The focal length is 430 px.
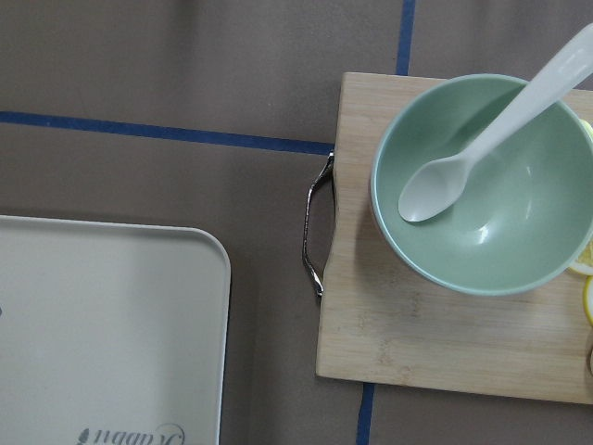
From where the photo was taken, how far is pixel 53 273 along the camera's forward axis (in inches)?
13.85

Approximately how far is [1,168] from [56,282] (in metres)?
0.107

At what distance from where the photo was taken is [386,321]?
329 mm

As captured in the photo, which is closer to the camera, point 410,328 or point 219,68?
point 410,328

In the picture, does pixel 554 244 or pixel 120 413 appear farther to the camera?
pixel 120 413

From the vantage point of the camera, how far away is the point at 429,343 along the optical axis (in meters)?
0.327

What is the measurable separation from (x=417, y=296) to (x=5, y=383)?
1.118 ft

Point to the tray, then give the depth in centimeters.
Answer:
[111, 325], 34.9 centimeters

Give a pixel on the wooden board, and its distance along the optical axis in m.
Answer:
(445, 343), 0.327 m

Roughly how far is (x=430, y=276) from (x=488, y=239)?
0.071 meters

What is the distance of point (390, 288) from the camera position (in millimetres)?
329

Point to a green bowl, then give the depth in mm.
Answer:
(483, 185), 307 mm

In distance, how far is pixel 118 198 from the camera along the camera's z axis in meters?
0.354

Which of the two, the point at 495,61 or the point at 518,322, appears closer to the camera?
the point at 518,322

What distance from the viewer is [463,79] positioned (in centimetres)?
26.3

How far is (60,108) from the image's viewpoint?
0.358 metres

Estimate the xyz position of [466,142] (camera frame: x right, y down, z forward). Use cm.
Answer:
(12.2, -5.7, 30.9)

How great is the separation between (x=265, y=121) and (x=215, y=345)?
186 millimetres

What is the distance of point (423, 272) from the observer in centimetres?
26.1

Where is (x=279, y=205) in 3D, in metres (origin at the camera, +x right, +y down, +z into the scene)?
(-0.015, -0.013, 0.349)
